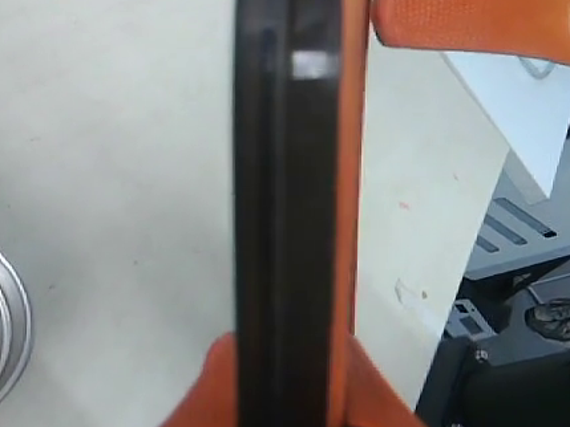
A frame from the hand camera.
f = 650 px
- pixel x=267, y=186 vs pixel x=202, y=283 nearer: pixel x=267, y=186
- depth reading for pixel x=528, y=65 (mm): 856
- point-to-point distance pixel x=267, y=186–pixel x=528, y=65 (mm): 870
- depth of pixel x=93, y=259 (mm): 335
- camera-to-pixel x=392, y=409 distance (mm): 89
